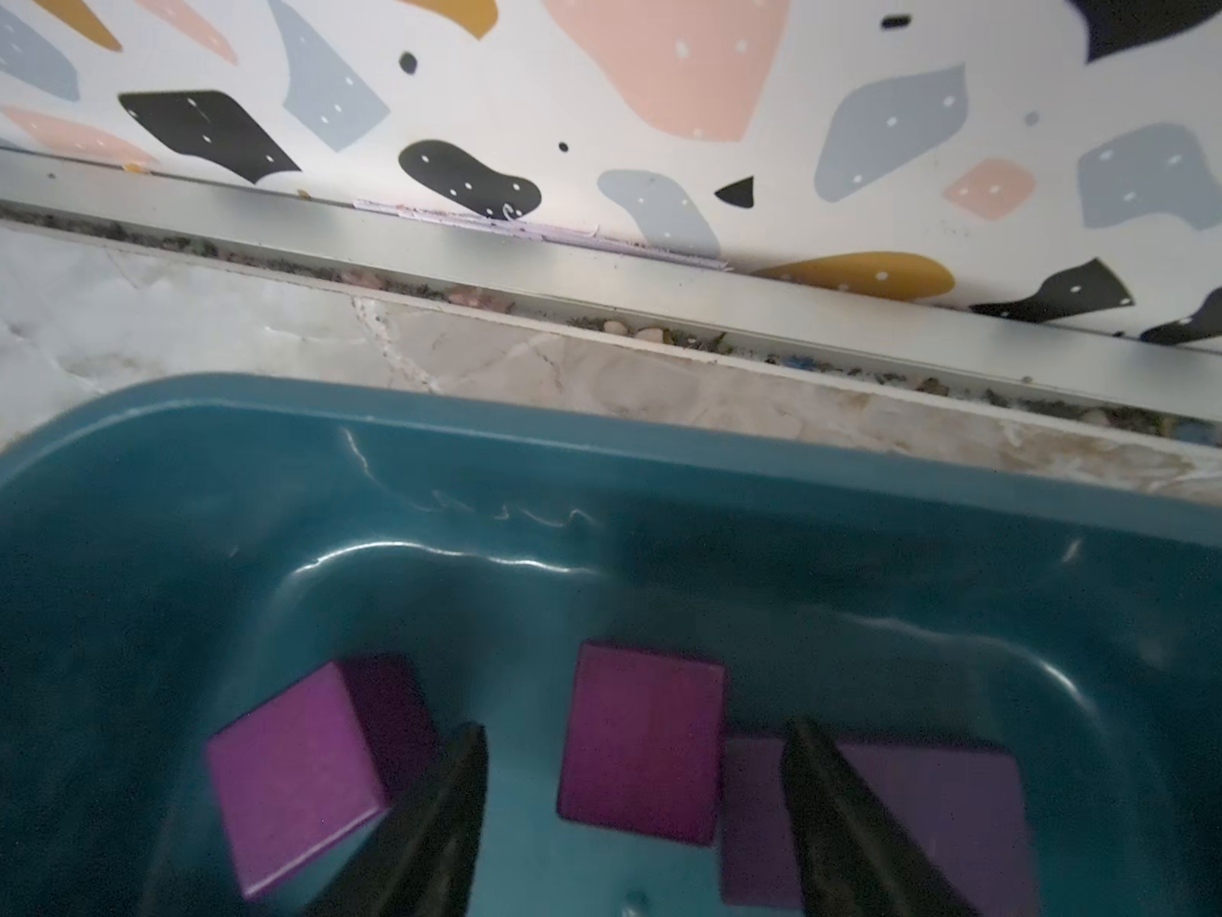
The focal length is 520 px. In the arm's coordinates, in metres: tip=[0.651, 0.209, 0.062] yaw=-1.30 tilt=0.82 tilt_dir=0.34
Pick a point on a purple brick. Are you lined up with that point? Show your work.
Purple brick: pixel (640, 741)
Spot straight below the gripper: (642, 745)
Offset right in the image ≈ -0.001 m
Offset up in the image ≈ 0.001 m
Image right, in the arm's axes = (cos(yaw), sin(yaw)) = (cos(-1.30), sin(-1.30)) = (0.267, -0.964)
Image up, in the arm's axes = (-sin(yaw), cos(yaw)) = (0.964, 0.267)
Move = offset right · image right + offset up · image up = -0.001 · (0.267, -0.964) + 0.001 · (0.964, 0.267) = (0.001, 0.001) m
Goal = tip + move = (0.651, 0.209) + (0.001, 0.001) = (0.652, 0.210) m
Length of the move = √(0.001² + 0.001²) = 0.001 m
Lined up (within 0.02 m)? 0.001 < 0.02, so yes
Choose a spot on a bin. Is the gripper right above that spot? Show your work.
Bin: pixel (708, 476)
Spot straight below the gripper: (642, 745)
Offset right in the image ≈ 0.012 m
Offset up in the image ≈ 0.039 m
Image right, in the arm's axes = (cos(yaw), sin(yaw)) = (cos(-1.30), sin(-1.30)) = (0.267, -0.964)
Image up, in the arm's axes = (-sin(yaw), cos(yaw)) = (0.964, 0.267)
Move = offset right · image right + offset up · image up = 0.012 · (0.267, -0.964) + 0.039 · (0.964, 0.267) = (0.041, -0.001) m
Goal = tip + move = (0.651, 0.209) + (0.041, -0.001) = (0.692, 0.208) m
Length of the move = √(0.041² + (-0.001)²) = 0.041 m
Lined up (within 0.02 m)? 0.041 ≥ 0.02, so no
